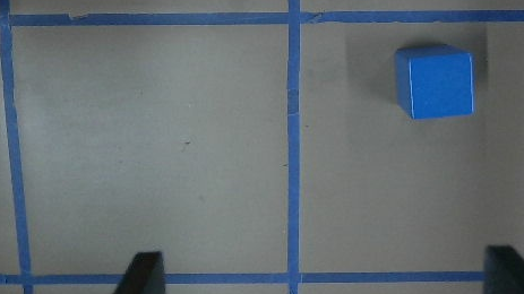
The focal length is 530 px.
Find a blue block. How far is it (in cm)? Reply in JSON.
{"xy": [434, 76], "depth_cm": 40.2}
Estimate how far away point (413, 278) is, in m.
0.48
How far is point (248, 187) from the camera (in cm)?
46.8
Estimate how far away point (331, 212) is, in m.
0.47
